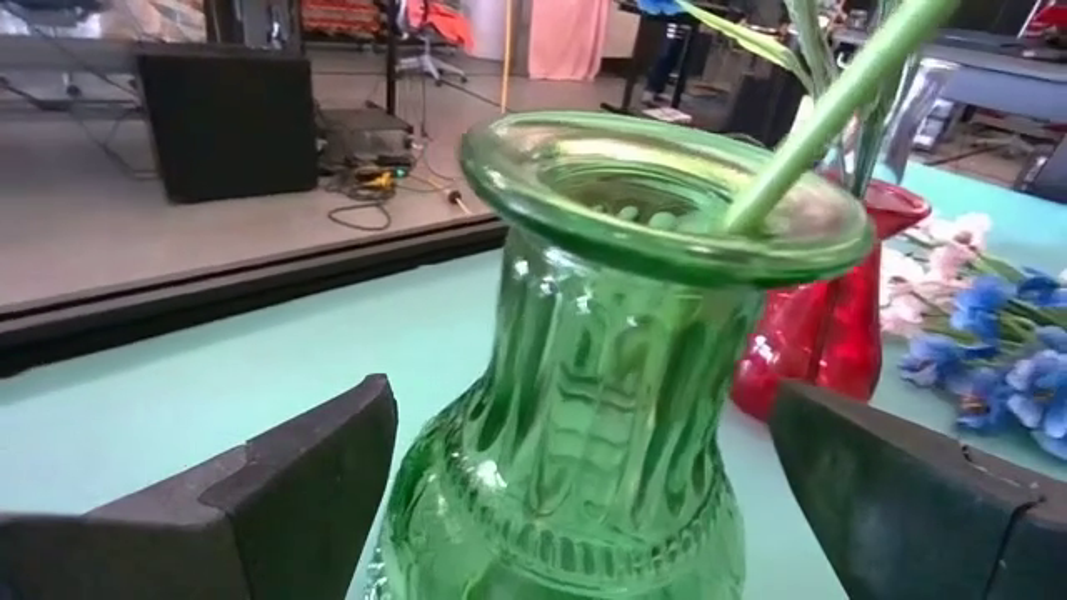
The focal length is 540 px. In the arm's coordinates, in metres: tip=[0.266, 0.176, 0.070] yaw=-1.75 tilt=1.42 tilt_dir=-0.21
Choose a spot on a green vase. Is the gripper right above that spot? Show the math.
Green vase: at (617, 384)
Where the gripper would land: (588, 399)
Offset right in the image ≈ -0.004 m
Offset up in the image ≈ -0.029 m (measured parallel to the ground, though from here the point appears above the landing spot)
Image right, in the arm's axes = (cos(yaw), sin(yaw)) = (cos(-1.75), sin(-1.75)) = (-0.178, -0.984)
Image up, in the arm's axes = (-sin(yaw), cos(yaw)) = (0.984, -0.178)
Move = offset right · image right + offset up · image up = -0.004 · (-0.178, -0.984) + (-0.029) · (0.984, -0.178) = (-0.028, 0.009) m
New position = tip + move = (0.266, 0.176) + (-0.028, 0.009) = (0.238, 0.185) m
Length of the move = √((-0.028)² + 0.009²) = 0.029 m
Lined up (within 0.02 m)? 0.029 ≥ 0.02, so no
